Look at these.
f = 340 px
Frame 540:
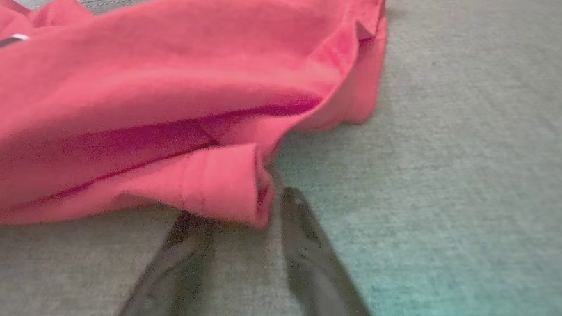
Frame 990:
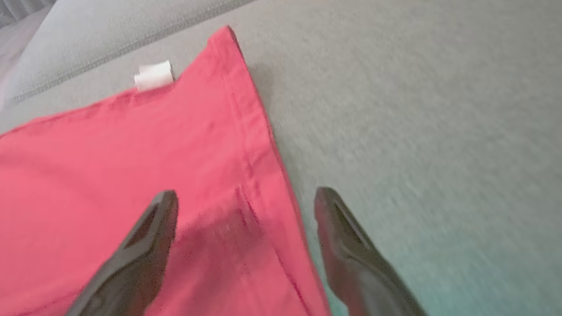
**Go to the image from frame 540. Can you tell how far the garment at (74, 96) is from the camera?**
7.5 cm

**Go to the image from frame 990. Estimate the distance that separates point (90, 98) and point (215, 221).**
20.0 cm

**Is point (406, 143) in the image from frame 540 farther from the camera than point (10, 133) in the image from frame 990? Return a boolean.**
false

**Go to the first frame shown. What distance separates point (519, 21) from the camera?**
18.5 cm

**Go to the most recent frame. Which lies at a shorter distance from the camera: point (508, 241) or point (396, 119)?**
point (508, 241)

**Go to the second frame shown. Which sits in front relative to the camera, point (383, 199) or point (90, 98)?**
point (383, 199)

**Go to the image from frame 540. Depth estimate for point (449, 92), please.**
14.1 cm

